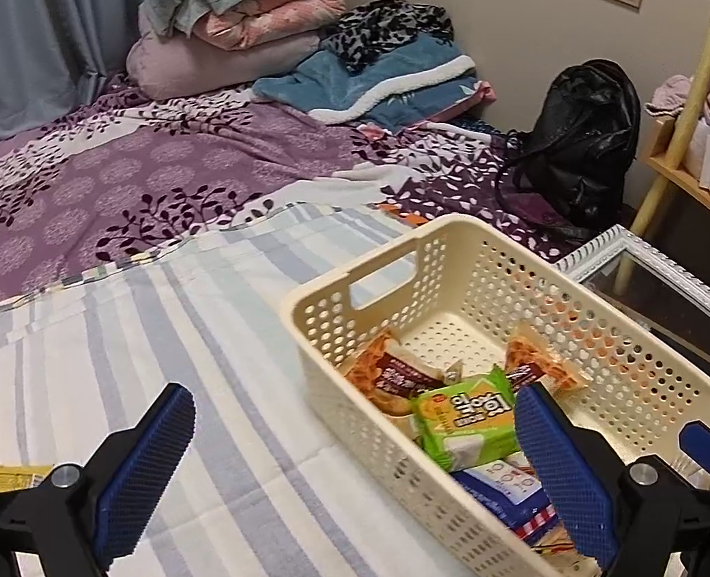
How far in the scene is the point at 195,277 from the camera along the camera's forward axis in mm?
455

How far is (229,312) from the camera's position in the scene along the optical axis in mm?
407

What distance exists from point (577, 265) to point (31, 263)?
2.702 ft

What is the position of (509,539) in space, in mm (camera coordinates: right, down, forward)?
(69, 113, 156)

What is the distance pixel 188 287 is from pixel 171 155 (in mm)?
505

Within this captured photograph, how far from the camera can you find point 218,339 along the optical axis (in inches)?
14.85

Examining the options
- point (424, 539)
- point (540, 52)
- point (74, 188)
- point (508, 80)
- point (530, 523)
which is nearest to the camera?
point (530, 523)

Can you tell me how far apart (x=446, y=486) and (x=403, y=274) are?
20.8 cm

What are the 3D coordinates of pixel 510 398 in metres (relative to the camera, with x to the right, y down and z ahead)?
(0.101, 0.072, 0.256)

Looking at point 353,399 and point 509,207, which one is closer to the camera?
point 353,399

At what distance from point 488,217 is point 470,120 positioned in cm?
51.0

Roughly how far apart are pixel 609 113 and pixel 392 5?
67.5 centimetres

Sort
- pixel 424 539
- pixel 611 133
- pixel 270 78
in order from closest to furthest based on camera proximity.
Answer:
pixel 424 539 < pixel 611 133 < pixel 270 78

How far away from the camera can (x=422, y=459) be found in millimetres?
186

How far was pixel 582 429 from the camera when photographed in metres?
0.09

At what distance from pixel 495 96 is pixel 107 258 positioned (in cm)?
100.1

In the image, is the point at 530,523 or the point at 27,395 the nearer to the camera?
the point at 530,523

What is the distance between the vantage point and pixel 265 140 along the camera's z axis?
846 millimetres

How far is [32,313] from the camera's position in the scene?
461 millimetres

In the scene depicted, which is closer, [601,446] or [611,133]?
[601,446]

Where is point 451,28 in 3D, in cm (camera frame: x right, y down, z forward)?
(27.6, -73.2, 100.3)

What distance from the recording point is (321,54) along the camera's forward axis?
3.435 ft

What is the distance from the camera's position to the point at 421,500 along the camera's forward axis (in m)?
0.23
